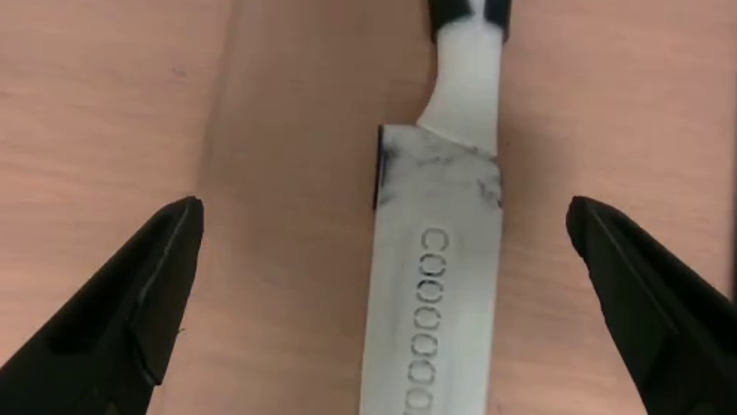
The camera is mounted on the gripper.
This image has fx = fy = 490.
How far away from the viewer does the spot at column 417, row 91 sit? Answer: 213 millimeters
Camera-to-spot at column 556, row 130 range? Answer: 214 millimeters
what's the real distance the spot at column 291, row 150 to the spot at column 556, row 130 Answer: 115 millimeters
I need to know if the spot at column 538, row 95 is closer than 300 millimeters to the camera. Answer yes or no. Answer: yes
